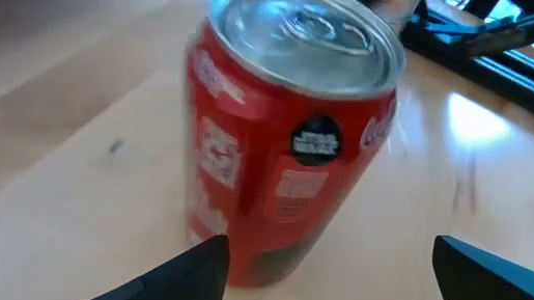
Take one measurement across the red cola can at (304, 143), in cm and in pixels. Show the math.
Actual size ≈ 6.0 cm
Edge pixels: (189, 143), (382, 143)
Apparent size = 382 - 189 = 193 px
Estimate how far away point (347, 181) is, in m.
0.11
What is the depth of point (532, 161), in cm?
29.9
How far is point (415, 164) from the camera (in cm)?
25.4
